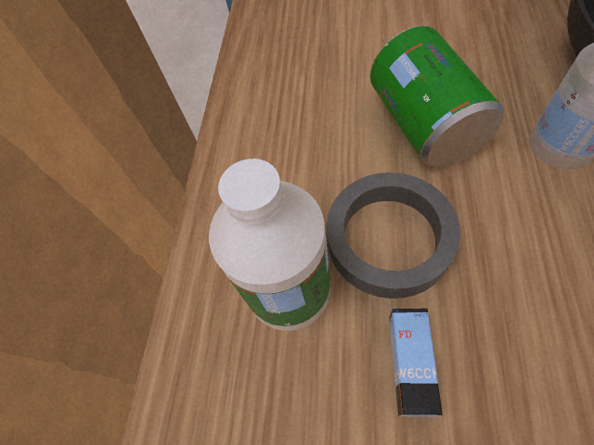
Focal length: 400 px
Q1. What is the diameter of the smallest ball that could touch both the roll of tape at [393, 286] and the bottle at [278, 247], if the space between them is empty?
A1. 0.8 cm

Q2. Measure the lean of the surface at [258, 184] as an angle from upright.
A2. 90°

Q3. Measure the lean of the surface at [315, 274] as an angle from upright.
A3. 0°

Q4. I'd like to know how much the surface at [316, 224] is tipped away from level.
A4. 56°

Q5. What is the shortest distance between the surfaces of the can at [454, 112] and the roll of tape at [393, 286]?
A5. 1.8 cm

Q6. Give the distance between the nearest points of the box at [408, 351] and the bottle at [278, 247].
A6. 4.8 cm

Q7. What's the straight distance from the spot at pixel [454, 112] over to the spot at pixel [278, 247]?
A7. 19.0 cm

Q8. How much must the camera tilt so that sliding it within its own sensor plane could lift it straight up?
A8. 61°

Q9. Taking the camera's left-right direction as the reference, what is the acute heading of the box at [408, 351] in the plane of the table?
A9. 89°

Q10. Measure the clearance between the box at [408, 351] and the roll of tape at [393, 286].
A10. 1.5 cm

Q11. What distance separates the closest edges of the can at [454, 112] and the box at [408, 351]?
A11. 12.9 cm

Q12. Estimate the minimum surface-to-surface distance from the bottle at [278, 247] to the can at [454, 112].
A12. 12.0 cm

